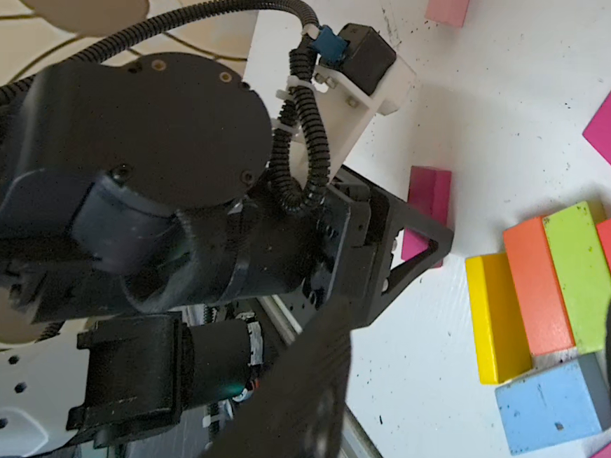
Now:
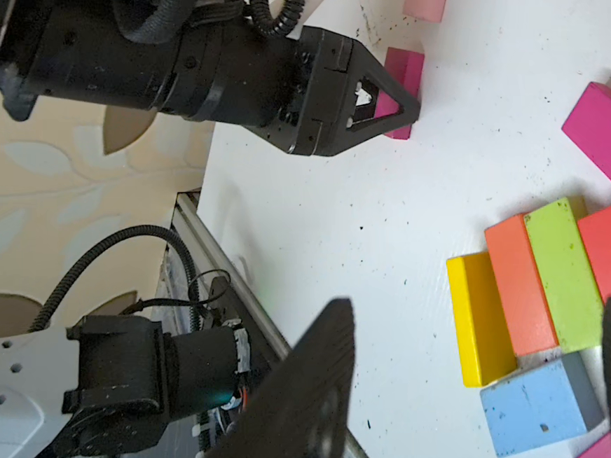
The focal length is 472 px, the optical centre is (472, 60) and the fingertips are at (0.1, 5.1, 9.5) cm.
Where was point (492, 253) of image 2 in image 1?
[510, 254]
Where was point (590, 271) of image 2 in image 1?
[608, 274]
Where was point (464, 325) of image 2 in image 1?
[481, 323]
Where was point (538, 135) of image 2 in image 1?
[558, 140]
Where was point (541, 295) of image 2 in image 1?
[558, 297]
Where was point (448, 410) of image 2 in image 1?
[462, 408]
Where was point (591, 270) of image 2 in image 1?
[609, 274]
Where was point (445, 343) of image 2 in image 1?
[460, 342]
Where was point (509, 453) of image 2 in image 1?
[522, 451]
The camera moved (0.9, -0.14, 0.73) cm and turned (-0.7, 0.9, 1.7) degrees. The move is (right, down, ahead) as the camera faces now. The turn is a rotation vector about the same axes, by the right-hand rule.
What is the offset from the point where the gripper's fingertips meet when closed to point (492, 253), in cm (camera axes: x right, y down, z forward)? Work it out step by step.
Match in image 1: (510, 254)
Lens distortion: small
Corrected for the turn = (510, 254) rotated by (0.7, -0.9, -1.7) degrees = (508, 246)
Shift in x = 508 - 492 = 16 px
Pixels from centre = 508 - 472 = 36 px
Depth = (focal length × move right - pixels from centre × move ahead) / shift = (472 × 0.9 - 36 × 0.73) / 16 = (424.8 - 26.28) / 16 = 398.52 / 16 = 24.9 cm
Right of the camera ≈ 1.1 cm
Down from the camera ≈ 9.5 cm
From the fingertips = (right, down, depth) - fingertips = (1.1, 9.5, 24.9) - (0.1, 5.1, 9.5) = (1.0, 4.4, 15.4) cm
Would closing now pinch that exact spot? no
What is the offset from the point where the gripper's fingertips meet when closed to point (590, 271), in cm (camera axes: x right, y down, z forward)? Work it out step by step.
Match in image 1: (608, 274)
Lens distortion: small
Corrected for the turn = (608, 274) rotated by (0.7, -0.9, -1.7) degrees = (605, 262)
Shift in x = 605 - 590 = 15 px
Pixels from centre = 605 - 472 = 133 px
Depth = (focal length × move right - pixels from centre × move ahead) / shift = (472 × 0.9 - 133 × 0.73) / 15 = (424.8 - 97.09) / 15 = 327.71 / 15 = 21.8 cm
Right of the camera ≈ 5.5 cm
Down from the camera ≈ 9.1 cm
From the fingertips = (right, down, depth) - fingertips = (5.5, 9.1, 21.8) - (0.1, 5.1, 9.5) = (5.4, 4.0, 12.3) cm
Would closing now pinch that exact spot? no
